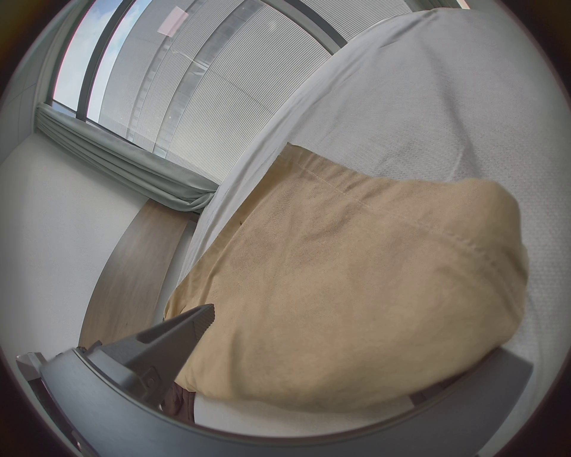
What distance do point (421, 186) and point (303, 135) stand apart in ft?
0.735

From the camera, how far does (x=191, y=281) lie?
0.265 m

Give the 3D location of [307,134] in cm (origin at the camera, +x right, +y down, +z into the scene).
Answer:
(3.6, -15.5, 23.0)

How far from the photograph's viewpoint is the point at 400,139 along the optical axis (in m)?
0.089

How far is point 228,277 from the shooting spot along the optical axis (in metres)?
0.150

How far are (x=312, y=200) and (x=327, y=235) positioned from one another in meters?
0.040

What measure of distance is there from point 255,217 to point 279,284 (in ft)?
0.281

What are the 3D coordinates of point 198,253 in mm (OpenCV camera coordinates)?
(-306, 89, 498)

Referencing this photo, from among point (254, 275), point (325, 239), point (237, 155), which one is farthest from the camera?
point (237, 155)

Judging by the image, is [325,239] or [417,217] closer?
[417,217]

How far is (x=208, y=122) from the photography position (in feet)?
2.862

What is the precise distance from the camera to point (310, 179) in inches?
5.80

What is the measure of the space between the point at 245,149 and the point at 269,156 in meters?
0.860

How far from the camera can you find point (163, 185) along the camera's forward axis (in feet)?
3.120

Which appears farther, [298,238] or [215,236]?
[215,236]

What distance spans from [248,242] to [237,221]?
8.5cm

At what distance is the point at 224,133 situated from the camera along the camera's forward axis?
0.942 m

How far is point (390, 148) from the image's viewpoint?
0.311 feet

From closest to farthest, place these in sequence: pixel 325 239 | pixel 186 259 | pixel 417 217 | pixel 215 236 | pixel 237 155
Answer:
pixel 417 217, pixel 325 239, pixel 215 236, pixel 186 259, pixel 237 155

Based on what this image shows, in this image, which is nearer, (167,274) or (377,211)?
(377,211)

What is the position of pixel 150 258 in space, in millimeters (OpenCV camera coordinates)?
(-880, 194, 800)

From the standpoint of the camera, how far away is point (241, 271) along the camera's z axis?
0.463ft

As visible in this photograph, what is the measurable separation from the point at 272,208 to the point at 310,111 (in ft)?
0.843
